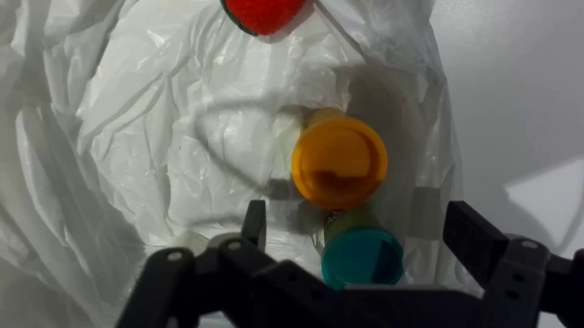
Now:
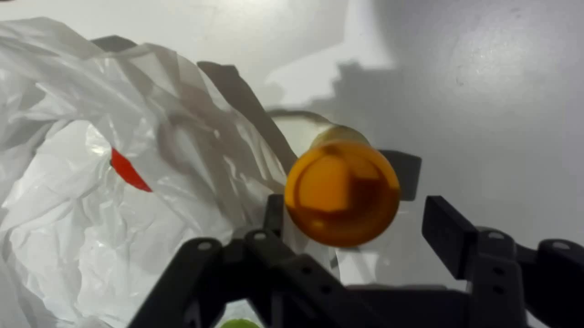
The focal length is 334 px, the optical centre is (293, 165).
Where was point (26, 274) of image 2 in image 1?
[111, 193]
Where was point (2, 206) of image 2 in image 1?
[75, 114]
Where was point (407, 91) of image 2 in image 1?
out of view
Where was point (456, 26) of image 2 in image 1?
out of view
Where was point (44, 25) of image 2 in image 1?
out of view
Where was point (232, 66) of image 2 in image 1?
out of view
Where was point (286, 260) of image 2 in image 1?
on the gripper
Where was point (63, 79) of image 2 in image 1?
out of view
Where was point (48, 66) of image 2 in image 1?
out of view
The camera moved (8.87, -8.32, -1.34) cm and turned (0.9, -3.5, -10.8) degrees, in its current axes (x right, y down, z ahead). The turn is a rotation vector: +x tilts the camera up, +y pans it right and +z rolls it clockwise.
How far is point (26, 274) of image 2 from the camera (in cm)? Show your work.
In image 1: (111, 193)
Lens distortion: small
Corrected for the turn = (111, 193) rotated by (-0.9, 3.5, 10.8) degrees = (134, 166)
Shift in x = 134 - 26 = 108 px
Pixels from centre = 134 - 293 = -159 px
Depth = (focal length * move right - pixels from centre * move ahead) / shift = (334 * 8.87 - (-159) * (-1.34)) / 108 = (2962.58 - 213.06) / 108 = 2749.52 / 108 = 25.5 cm
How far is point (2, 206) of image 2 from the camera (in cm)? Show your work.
In image 1: (75, 114)
Lens distortion: small
Corrected for the turn = (75, 114) rotated by (-0.9, 3.5, 10.8) degrees = (116, 85)
Shift in y = 85 - 206 = -121 px
Pixels from centre = 85 - 165 = -80 px
Depth = (focal length * move down - pixels from centre * move ahead) / shift = (334 * (-8.32) - (-80) * (-1.34)) / (-121) = (-2778.88 - 107.2) / (-121) = -2886.08 / (-121) = 23.9 cm
